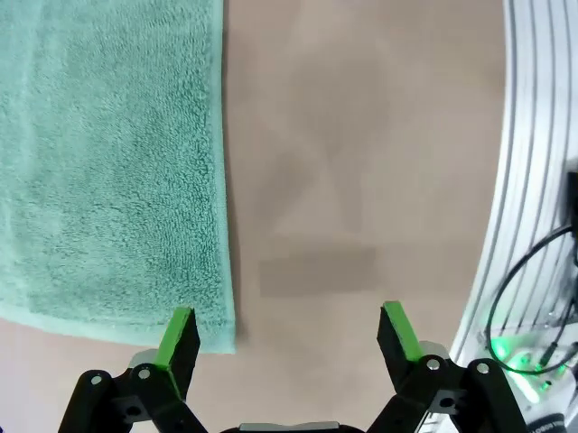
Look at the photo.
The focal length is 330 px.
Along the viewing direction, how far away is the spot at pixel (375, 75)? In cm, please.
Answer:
It's about 14.1 cm away.
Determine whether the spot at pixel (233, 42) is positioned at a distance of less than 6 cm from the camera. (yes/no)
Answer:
no
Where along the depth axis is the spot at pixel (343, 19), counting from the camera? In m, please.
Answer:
Around 0.132 m.
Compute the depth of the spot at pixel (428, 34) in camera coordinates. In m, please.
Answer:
Depth: 0.132 m.
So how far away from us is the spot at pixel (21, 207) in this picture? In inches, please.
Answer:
Its depth is about 6.7 in.
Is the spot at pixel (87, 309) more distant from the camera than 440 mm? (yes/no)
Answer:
no
